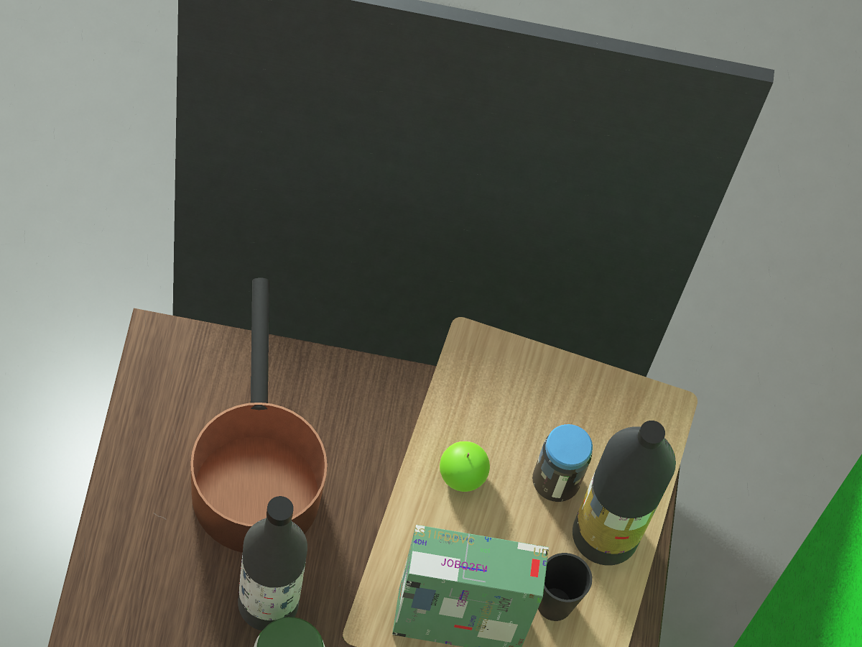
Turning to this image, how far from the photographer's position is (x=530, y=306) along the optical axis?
3.485 m

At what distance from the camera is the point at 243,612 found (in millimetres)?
2800

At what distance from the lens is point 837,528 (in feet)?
10.269

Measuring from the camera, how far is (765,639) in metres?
3.485

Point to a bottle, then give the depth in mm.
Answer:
(272,566), 2640 mm

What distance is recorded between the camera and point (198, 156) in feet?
10.680

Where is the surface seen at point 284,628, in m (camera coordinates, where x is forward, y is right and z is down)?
(2.704, -0.175, 0.365)

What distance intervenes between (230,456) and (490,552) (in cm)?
42.3

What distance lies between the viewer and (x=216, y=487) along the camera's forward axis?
9.491ft

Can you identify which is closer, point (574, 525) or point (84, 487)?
point (574, 525)

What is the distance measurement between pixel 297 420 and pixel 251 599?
0.816ft

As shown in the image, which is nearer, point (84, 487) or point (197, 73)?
point (197, 73)

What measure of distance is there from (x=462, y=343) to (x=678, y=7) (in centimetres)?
160.1

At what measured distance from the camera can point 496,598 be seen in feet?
8.774

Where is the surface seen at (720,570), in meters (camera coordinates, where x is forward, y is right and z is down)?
(3.875, 0.496, 0.424)

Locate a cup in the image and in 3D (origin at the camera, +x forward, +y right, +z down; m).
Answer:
(564, 585), at (2.864, 0.169, 0.332)

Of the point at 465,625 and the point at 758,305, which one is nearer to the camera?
the point at 465,625

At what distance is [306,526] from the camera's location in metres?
2.858

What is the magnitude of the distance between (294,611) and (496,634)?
253 millimetres
